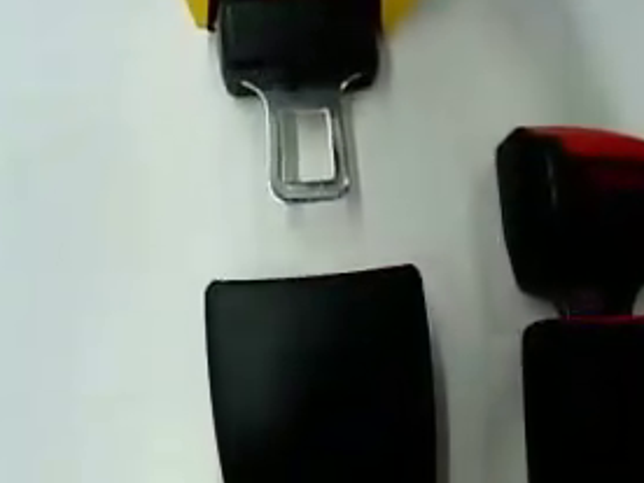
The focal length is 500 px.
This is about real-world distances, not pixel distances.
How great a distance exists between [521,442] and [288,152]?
11.3cm

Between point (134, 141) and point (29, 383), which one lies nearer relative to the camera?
point (29, 383)

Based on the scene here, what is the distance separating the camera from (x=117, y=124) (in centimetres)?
15.9

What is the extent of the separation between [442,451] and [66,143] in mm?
160

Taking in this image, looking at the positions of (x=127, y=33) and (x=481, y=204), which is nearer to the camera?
(x=481, y=204)

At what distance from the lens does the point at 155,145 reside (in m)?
0.156

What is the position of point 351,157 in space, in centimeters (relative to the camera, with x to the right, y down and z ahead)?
(0.9, -2.6, 15.4)

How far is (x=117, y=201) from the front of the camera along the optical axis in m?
0.151

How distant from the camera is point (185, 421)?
132mm

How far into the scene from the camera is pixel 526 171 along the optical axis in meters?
0.124

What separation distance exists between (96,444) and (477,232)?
134 mm

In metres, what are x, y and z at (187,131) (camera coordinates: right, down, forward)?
(-0.044, -0.037, 0.157)

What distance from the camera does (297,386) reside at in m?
0.105

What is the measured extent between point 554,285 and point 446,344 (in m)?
0.035

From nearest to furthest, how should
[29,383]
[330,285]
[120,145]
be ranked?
[330,285], [29,383], [120,145]

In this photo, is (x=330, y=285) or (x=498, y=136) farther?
(x=498, y=136)

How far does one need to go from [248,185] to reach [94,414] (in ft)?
0.281

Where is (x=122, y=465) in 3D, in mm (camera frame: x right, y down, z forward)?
(-60, 66, 128)

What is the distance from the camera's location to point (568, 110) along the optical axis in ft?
0.522

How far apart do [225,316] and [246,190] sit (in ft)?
0.170

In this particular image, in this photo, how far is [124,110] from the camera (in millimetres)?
160

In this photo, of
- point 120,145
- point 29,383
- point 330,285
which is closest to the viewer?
point 330,285

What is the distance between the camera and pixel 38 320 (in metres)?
0.140
